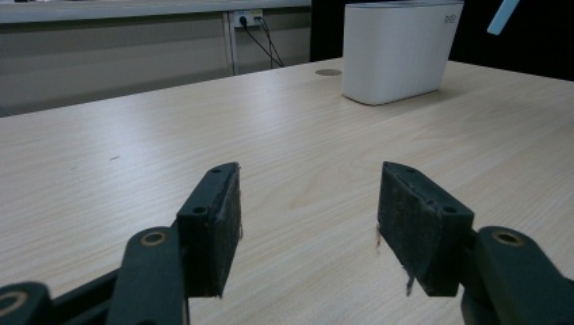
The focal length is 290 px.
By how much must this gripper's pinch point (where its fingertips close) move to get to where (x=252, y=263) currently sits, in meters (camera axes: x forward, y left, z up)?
(0.049, 0.029, -0.048)

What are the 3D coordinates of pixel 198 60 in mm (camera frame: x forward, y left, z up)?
(1577, 478, 551)

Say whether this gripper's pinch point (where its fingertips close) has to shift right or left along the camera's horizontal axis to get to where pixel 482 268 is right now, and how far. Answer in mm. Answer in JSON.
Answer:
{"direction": "right", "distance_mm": 32}

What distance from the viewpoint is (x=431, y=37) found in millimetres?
349

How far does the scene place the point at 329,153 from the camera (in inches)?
10.51

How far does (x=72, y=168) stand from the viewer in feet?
0.815

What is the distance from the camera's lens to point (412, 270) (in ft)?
0.270

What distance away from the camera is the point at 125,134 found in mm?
306

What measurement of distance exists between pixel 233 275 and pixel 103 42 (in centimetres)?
156.4

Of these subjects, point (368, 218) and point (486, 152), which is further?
point (486, 152)

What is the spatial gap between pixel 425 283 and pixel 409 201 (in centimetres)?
2.2

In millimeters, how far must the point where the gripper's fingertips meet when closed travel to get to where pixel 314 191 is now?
106

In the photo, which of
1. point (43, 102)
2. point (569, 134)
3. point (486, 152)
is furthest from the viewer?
point (43, 102)

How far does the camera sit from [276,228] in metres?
0.186

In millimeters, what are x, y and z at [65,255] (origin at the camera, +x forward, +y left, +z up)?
(167, 127, -53)

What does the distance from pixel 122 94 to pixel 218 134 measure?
4.660ft

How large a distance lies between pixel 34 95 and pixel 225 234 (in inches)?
65.97

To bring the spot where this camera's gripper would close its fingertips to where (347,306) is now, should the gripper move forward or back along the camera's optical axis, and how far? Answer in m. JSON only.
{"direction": "forward", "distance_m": 0.026}

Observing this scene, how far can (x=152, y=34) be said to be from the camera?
1.422 metres

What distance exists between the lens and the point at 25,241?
176 millimetres

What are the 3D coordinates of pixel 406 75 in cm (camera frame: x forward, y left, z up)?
(36.3, -14.8, 10.9)

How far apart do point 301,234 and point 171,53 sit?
1568 millimetres

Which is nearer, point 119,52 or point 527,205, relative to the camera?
point 527,205

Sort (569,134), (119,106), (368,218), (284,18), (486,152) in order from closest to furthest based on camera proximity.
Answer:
(368,218)
(486,152)
(569,134)
(119,106)
(284,18)

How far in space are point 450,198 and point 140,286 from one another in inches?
2.95

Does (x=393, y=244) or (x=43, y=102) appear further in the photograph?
(x=43, y=102)

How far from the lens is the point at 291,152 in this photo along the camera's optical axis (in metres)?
0.271
